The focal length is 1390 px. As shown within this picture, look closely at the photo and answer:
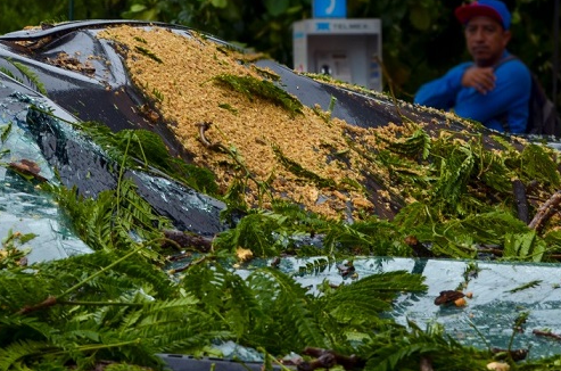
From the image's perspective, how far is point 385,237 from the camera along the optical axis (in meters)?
3.10

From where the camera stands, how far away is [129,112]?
3.49m

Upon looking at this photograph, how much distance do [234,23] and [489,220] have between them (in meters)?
8.30

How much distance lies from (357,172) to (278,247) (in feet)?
2.69

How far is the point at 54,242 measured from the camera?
2.74 meters

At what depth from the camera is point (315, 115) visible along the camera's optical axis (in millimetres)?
4034

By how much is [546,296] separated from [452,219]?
3.04 feet

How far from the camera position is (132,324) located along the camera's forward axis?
2424 mm

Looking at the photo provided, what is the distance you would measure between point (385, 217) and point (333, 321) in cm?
110

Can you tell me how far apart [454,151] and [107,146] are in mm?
1211

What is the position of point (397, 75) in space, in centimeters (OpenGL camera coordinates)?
(94, 88, -1115)

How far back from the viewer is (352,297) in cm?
253

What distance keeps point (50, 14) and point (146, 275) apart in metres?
28.1

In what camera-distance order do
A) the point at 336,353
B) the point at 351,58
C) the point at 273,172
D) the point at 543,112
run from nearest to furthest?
1. the point at 336,353
2. the point at 273,172
3. the point at 543,112
4. the point at 351,58

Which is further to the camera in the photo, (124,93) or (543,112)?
(543,112)

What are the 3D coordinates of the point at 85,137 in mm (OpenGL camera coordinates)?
(-442, 110, -3174)

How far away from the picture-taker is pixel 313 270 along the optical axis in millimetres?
2761

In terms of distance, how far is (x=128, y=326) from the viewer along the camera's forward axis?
2.42 m

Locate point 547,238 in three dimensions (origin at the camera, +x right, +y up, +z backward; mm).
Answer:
(632, -125, -3264)

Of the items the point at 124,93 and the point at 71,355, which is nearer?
the point at 71,355

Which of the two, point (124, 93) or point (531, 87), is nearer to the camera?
point (124, 93)

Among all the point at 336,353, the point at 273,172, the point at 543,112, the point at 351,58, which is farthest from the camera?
the point at 351,58

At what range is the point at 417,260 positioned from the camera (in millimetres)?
2794
